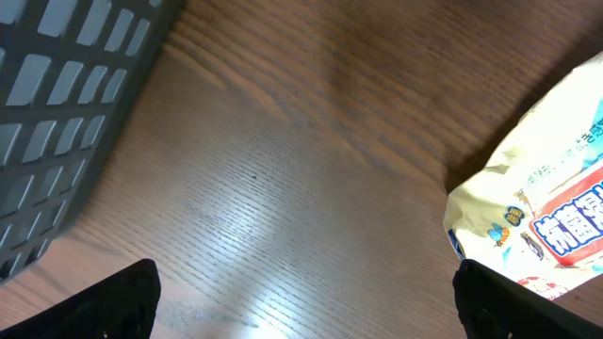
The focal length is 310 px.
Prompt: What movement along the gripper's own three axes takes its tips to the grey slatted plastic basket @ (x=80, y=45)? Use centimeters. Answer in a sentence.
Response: To touch the grey slatted plastic basket, the robot must shift its gripper 11.3 cm left, 6.1 cm up and 9.5 cm forward.

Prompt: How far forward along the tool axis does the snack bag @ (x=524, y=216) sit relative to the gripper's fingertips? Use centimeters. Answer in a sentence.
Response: The axial distance from the jaws to the snack bag is 11.0 cm.

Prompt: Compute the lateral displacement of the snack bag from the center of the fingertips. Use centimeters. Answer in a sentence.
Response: For the fingers to line up with the snack bag, the hand should shift 15.8 cm right.

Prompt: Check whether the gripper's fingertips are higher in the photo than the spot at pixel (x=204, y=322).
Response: Yes.

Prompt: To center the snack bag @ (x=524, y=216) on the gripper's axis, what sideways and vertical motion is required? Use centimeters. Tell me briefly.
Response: Go 15.8 cm right and 5.3 cm down.

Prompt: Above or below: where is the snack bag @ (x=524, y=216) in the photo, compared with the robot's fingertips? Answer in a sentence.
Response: In the photo, the snack bag @ (x=524, y=216) is above the robot's fingertips.

